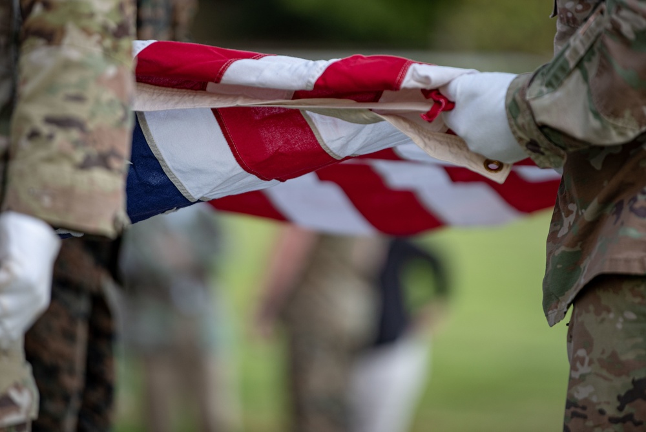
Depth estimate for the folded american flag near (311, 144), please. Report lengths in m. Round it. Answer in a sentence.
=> Seen from the camera, the folded american flag near (311, 144) lies at a depth of 1.7 m.
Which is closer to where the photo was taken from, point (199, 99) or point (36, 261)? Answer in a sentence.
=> For point (199, 99) versus point (36, 261), closer to the camera is point (36, 261).
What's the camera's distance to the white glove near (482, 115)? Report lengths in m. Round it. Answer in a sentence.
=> The picture puts the white glove near (482, 115) at a depth of 1.6 m.
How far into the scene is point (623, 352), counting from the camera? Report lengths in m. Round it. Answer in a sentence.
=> Point (623, 352) appears at a camera distance of 1.5 m.
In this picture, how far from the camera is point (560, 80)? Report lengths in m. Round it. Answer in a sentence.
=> The camera sees point (560, 80) at a depth of 1.5 m.
